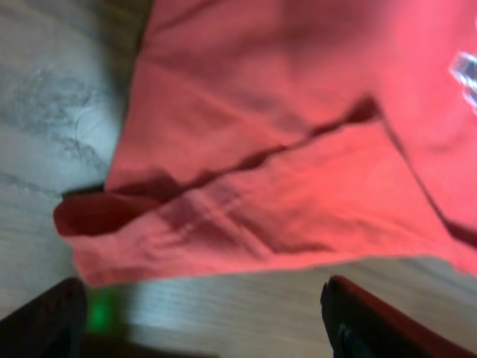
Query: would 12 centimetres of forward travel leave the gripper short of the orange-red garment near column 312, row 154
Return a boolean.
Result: false
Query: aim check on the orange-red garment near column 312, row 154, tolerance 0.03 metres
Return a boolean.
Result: false
